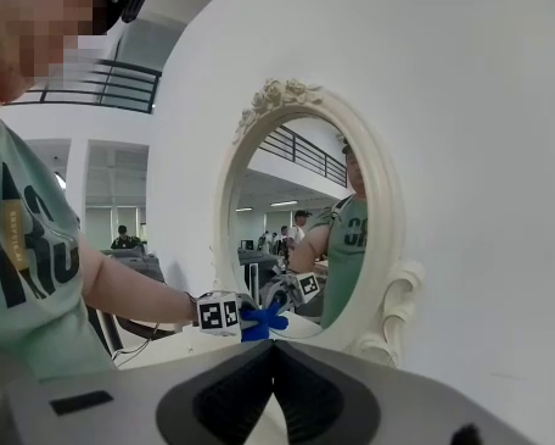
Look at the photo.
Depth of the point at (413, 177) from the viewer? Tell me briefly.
The point at (413, 177) lies at roughly 25.9 centimeters from the camera.
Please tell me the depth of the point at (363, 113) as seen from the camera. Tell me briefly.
The point at (363, 113) lies at roughly 31.2 centimeters from the camera.
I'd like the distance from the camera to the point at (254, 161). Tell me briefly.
The depth of the point at (254, 161) is 55.3 centimeters.
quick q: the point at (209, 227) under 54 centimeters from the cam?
no
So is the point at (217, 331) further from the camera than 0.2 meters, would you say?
yes
